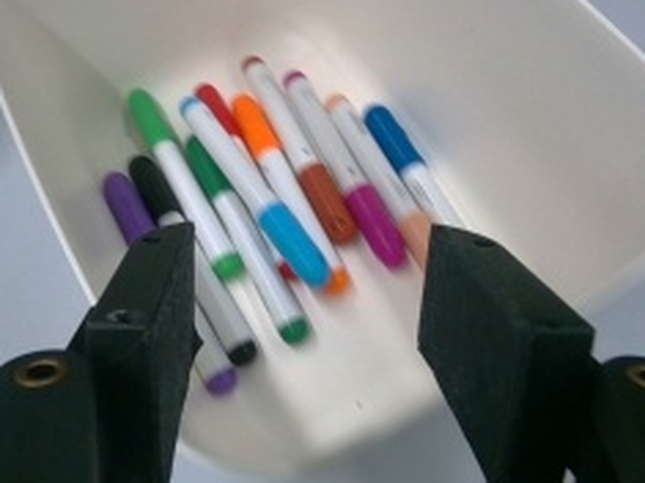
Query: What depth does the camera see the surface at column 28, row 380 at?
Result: Roughly 7 cm.
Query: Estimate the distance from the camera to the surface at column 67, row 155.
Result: Roughly 27 cm.
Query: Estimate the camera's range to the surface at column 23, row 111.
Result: Roughly 20 cm.
